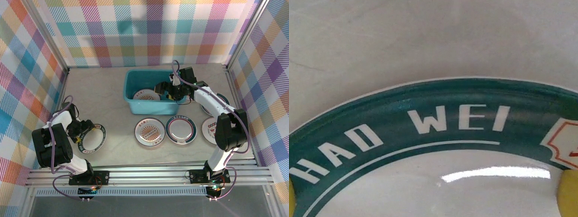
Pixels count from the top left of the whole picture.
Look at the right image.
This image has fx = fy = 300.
1. How far do I shift left or right to line up with the round white teal-rimmed plate near (433, 121)? Tell me briefly.
Estimate: 0.003 metres to the right.
2. How far does the camera sit from the round white teal-rimmed plate near (433, 121)? Tell me briefly.
About 0.085 metres from the camera.
